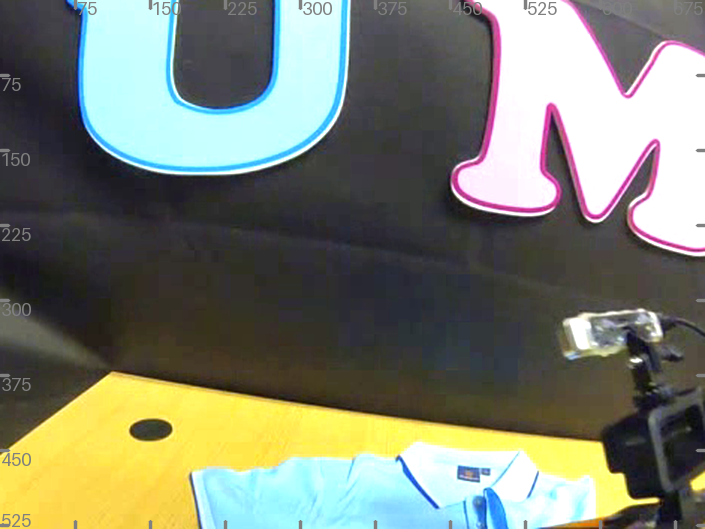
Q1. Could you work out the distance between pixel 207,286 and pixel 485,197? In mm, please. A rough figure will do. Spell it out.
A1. three hundred twenty-five millimetres

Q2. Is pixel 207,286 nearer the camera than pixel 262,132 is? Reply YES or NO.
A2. NO

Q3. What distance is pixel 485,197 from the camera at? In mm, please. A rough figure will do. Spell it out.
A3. four hundred seventy-five millimetres

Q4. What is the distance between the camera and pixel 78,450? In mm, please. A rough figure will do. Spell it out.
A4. four hundred twenty-four millimetres

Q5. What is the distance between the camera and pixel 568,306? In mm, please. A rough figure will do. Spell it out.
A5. five hundred six millimetres

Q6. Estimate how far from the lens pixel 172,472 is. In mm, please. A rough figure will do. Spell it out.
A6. four hundred twelve millimetres

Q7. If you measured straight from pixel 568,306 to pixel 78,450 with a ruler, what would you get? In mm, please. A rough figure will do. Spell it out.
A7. five hundred seventy-one millimetres

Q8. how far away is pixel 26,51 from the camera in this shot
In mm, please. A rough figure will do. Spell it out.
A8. four hundred thirty-seven millimetres

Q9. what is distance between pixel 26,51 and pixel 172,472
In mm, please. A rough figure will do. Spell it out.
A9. five hundred eighty-nine millimetres

